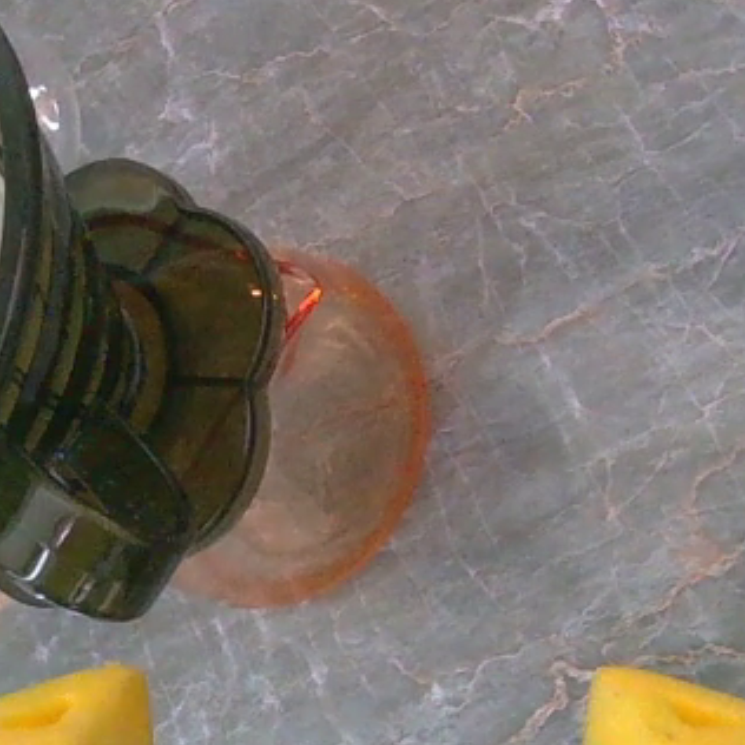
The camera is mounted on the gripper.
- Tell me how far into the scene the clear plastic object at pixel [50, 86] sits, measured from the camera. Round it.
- 36 centimetres
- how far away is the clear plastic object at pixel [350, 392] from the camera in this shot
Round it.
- 28 centimetres
